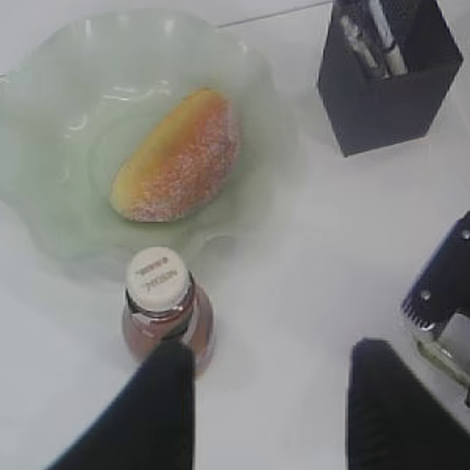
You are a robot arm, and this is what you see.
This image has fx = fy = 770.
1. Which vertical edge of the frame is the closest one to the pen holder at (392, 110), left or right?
right
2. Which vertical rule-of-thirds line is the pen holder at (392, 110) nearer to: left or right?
right
